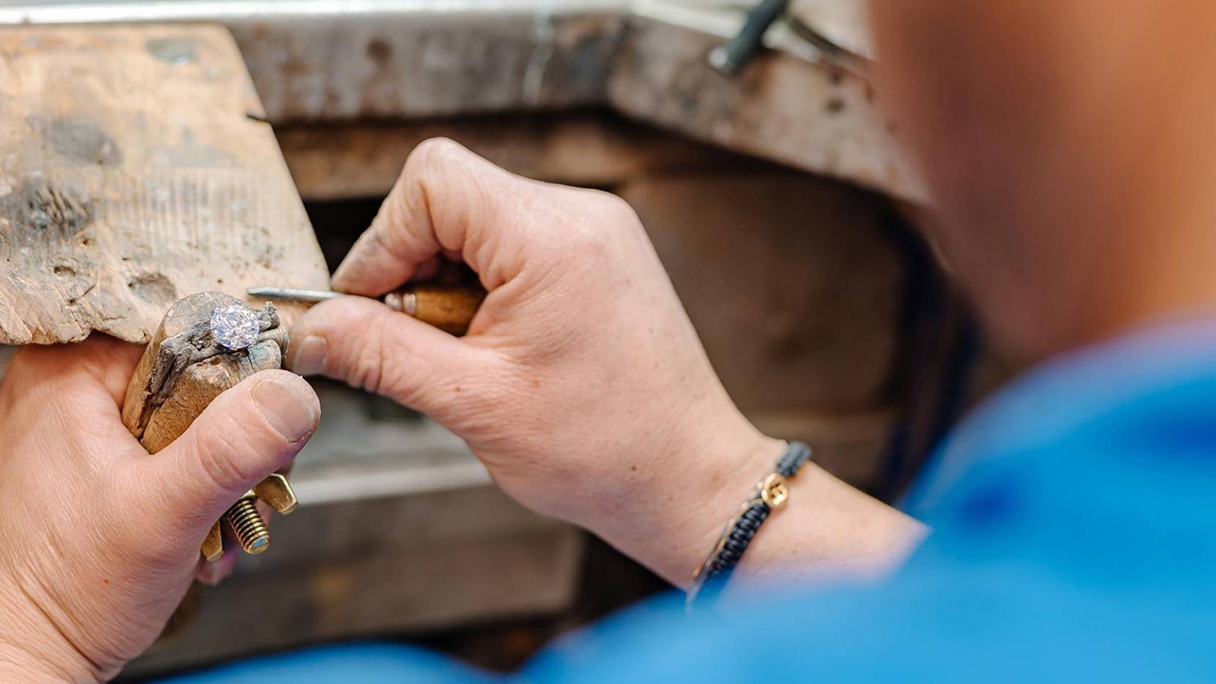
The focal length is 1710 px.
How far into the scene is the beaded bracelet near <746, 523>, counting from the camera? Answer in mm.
554 millimeters
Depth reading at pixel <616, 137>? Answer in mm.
693 millimeters
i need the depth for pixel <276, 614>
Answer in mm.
728 millimeters
